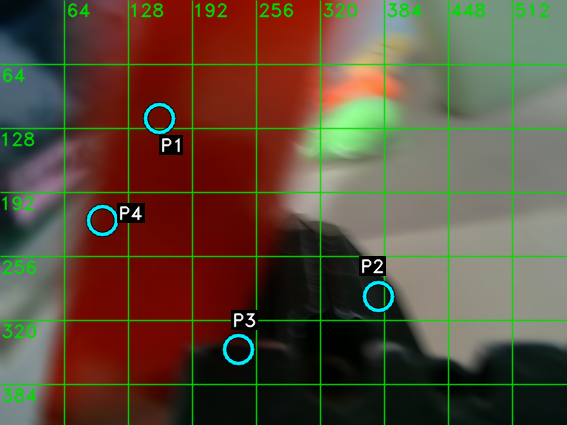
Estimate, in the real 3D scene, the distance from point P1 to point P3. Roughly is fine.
2 in

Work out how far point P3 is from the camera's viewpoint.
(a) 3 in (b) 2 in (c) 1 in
b

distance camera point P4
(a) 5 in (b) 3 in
b

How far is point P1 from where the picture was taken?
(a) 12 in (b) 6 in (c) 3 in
c

